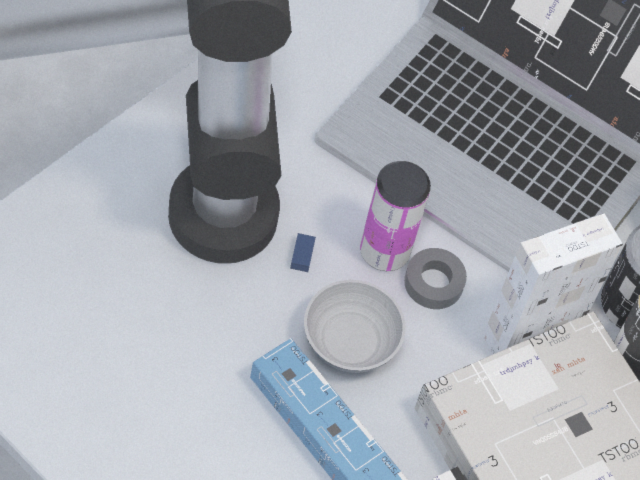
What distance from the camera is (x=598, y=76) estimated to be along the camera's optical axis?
76.13 inches

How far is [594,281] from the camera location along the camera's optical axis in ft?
5.64

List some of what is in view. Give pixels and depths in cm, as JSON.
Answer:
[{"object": "bowl", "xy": [354, 325], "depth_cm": 180.2}, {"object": "block", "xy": [302, 252], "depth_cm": 182.8}]

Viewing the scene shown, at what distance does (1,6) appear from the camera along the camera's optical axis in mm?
1679

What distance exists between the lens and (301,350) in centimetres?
174.6

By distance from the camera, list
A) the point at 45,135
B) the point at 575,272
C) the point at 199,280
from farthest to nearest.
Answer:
1. the point at 45,135
2. the point at 199,280
3. the point at 575,272

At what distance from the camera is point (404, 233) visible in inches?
69.91

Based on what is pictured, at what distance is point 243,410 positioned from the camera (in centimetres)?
174.6

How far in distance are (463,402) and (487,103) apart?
385 mm

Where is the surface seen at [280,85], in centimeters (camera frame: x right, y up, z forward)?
(-4.3, 16.7, 194.7)

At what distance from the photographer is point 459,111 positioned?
193.9 cm

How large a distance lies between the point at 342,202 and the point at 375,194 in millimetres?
133

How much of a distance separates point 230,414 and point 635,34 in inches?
23.38

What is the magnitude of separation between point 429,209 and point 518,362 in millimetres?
213

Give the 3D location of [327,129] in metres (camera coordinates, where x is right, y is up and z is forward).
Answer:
(0.008, 0.117, 1.910)

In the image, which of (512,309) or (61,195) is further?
(61,195)

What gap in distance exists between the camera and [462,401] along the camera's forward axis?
1.72 m

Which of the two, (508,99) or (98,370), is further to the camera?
(508,99)
